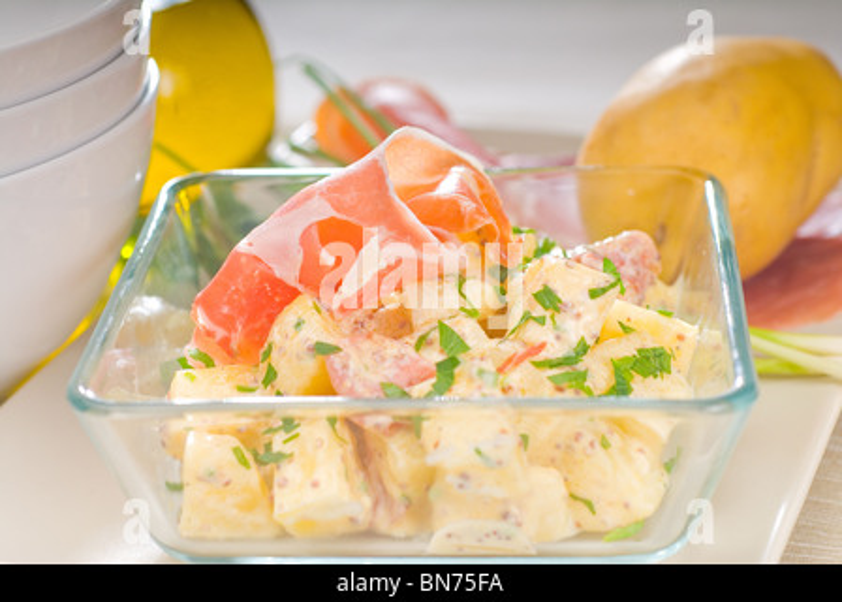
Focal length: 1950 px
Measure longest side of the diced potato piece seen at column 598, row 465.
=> 0.034 m.
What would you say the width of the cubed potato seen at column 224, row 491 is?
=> 0.025 m.
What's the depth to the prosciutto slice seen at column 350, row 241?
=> 0.453 m.
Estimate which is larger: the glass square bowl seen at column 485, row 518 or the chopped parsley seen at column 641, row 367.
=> The glass square bowl.
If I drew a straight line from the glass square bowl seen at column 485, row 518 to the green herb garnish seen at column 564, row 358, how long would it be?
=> 0.041 m.
